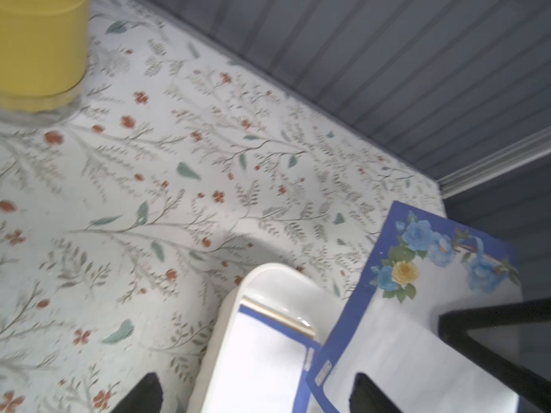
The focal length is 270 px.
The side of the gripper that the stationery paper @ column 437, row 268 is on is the right.
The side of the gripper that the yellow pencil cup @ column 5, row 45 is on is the left.
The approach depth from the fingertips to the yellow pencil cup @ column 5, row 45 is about 14.3 cm.
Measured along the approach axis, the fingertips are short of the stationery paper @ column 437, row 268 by 8.3 cm.
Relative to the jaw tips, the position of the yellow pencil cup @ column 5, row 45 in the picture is higher.
